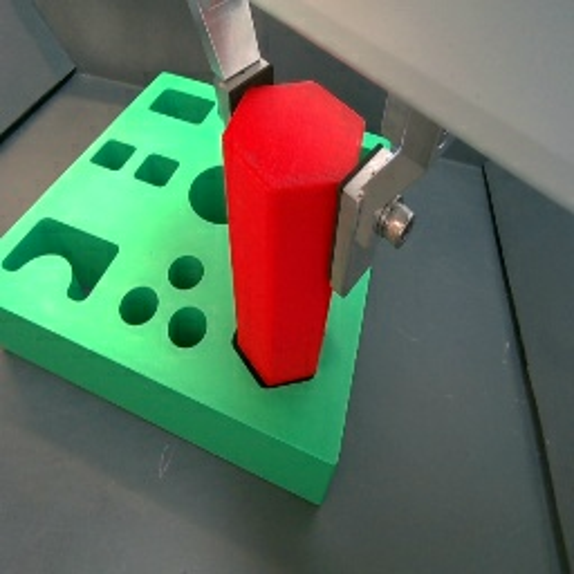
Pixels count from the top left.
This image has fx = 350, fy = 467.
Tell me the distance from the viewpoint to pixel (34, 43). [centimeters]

39.9 centimeters, roughly.

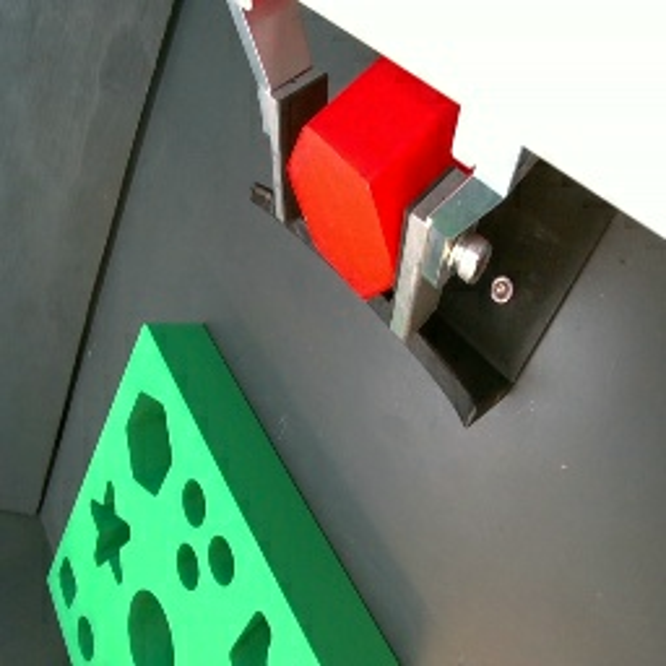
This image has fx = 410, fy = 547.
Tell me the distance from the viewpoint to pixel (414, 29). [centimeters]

7.9 centimeters, roughly.

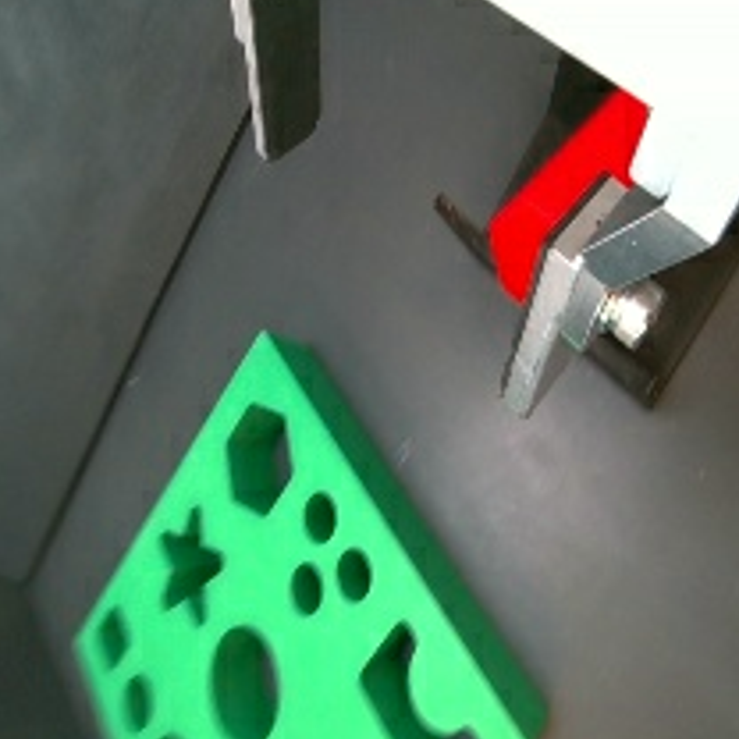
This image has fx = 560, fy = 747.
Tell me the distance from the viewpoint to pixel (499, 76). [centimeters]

35.0 centimeters, roughly.

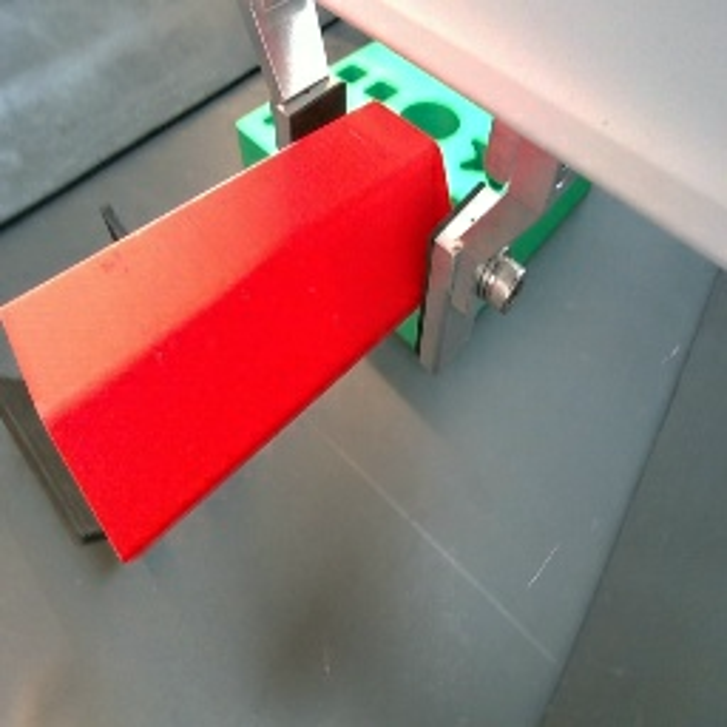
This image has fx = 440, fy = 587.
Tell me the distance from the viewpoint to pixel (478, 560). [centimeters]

24.6 centimeters, roughly.

